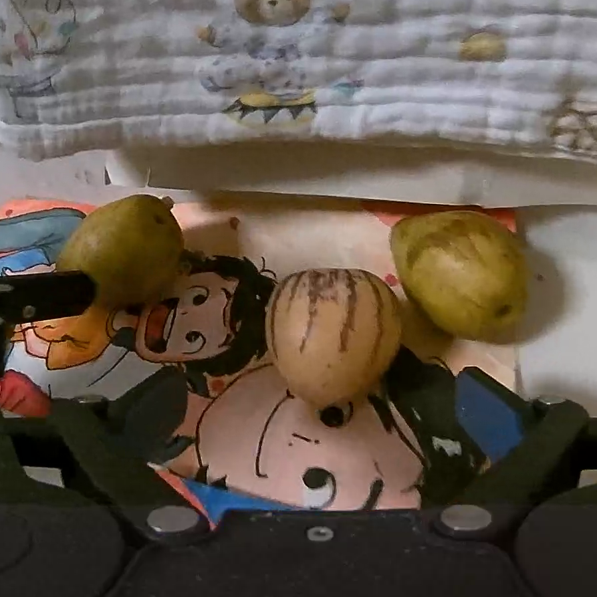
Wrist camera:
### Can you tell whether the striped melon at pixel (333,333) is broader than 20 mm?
Yes

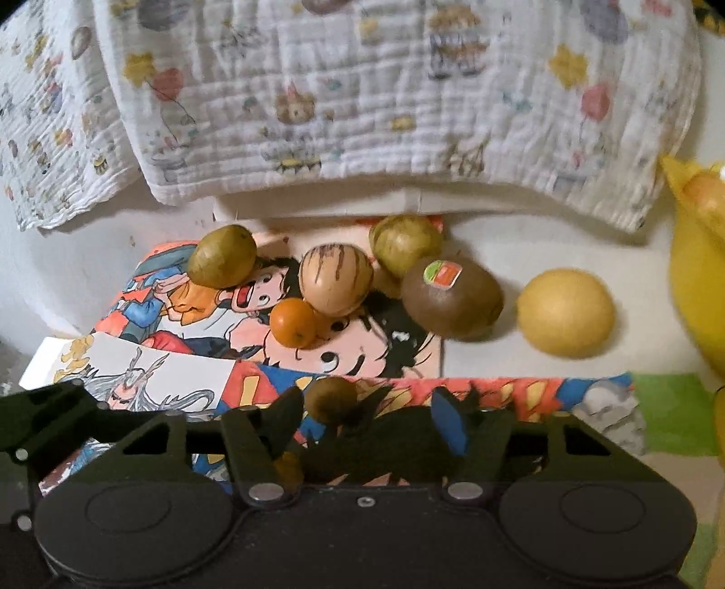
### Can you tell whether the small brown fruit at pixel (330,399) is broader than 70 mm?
No

